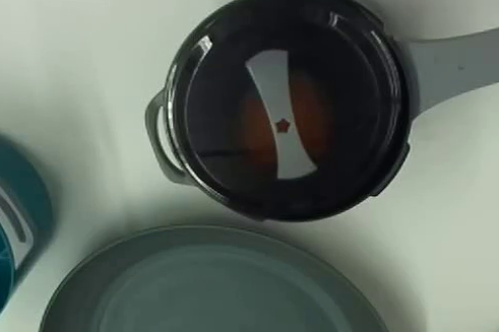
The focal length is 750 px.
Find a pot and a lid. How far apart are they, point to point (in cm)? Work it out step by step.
Pot: at (487, 62), depth ≈ 33.6 cm
Lid: at (219, 93), depth ≈ 34.5 cm
Gap in the image plane ≈ 12.1 cm
Depth gap = 34.5 - 33.6 = 0.9 cm
Total distance = √(gap in the image plane² + depth gap²) = √(12.1² + 0.9²) = 12.1 cm
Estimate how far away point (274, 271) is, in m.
0.485
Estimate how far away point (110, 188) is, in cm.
48.7
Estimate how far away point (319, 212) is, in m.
0.375
